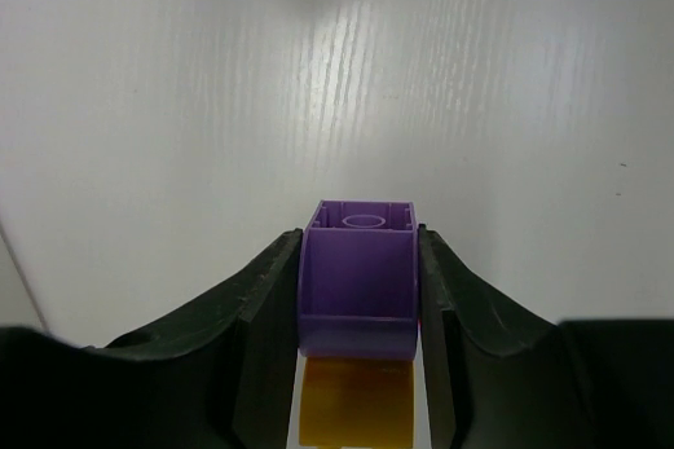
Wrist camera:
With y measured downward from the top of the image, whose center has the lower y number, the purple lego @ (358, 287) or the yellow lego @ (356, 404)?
the purple lego
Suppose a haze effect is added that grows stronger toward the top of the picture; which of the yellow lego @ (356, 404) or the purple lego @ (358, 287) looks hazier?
the purple lego
